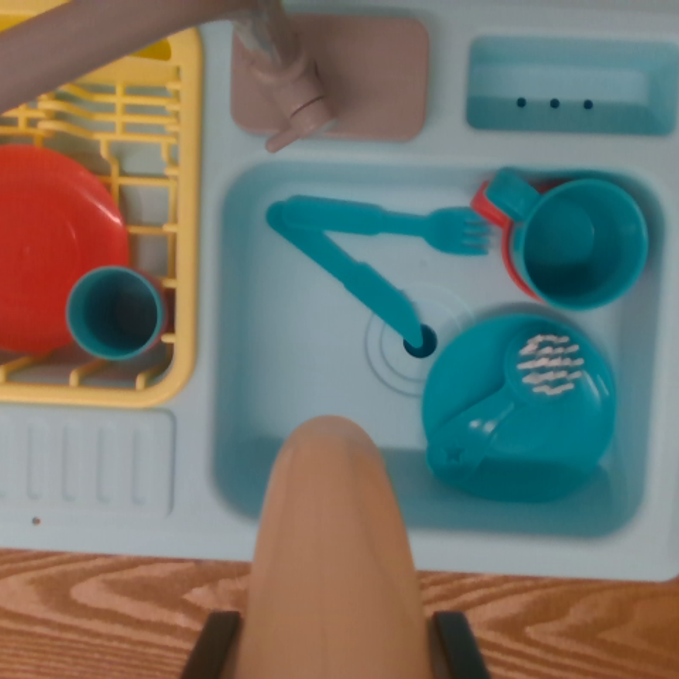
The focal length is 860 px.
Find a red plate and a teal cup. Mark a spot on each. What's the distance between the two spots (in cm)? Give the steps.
Red plate: pixel (19, 219), depth ≈ 42.8 cm
Teal cup: pixel (116, 311), depth ≈ 43.3 cm
Gap in the image plane ≈ 6.4 cm
Depth gap = 43.3 − 42.8 = 0.5 cm
Straight-line distance = √(gap in the image plane² + depth gap²) = √(6.4² + 0.5²) = 6.4 cm
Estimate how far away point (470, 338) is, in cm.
44.6
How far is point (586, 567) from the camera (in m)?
0.408
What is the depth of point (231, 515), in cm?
40.9
